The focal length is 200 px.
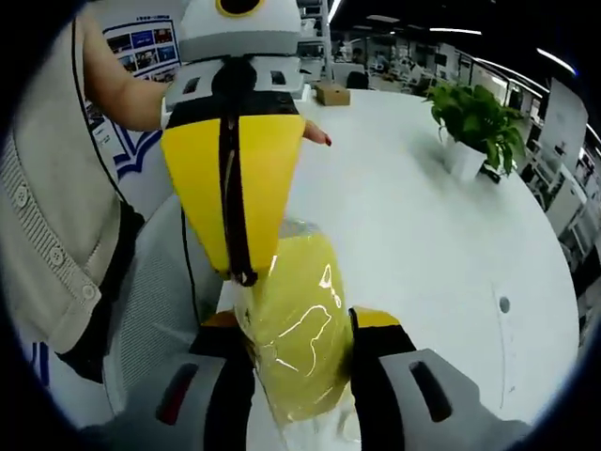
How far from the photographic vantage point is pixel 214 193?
52 mm

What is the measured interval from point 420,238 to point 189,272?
480 mm

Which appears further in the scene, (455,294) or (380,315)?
(455,294)

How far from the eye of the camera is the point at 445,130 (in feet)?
2.449

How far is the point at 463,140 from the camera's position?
0.399 metres

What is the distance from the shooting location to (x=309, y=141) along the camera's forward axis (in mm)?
696

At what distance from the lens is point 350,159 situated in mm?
591

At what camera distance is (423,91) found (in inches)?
145.42

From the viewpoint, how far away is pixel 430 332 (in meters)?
0.248

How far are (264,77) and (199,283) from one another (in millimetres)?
379

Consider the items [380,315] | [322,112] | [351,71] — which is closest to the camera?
[380,315]

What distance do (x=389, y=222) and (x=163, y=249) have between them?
0.460 m

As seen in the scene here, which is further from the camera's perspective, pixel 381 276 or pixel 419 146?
pixel 419 146

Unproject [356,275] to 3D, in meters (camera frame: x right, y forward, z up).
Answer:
(0.099, 0.343, -0.097)

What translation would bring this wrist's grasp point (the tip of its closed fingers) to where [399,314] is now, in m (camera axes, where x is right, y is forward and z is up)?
(0.155, 0.155, -0.101)

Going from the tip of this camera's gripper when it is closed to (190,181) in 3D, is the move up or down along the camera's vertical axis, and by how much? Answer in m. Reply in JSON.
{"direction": "up", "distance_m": 0.067}

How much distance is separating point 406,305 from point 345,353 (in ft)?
0.933

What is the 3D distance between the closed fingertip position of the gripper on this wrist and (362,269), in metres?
0.246

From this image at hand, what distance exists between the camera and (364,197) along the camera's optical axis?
47.3 centimetres

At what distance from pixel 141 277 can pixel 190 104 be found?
31.1 centimetres

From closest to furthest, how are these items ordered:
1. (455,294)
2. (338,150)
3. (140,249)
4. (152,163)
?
(140,249) < (455,294) < (338,150) < (152,163)

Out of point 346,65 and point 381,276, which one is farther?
point 346,65

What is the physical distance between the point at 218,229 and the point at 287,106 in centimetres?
5.1

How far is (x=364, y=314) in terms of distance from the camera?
9.1cm

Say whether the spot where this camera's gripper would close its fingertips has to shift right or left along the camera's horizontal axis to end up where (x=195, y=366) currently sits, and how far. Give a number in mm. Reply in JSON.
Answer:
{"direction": "left", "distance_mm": 50}

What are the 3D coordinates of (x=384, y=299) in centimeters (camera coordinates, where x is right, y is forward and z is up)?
(14.4, 30.6, -13.4)

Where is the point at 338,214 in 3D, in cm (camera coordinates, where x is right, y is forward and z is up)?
(8.3, 44.5, 1.7)
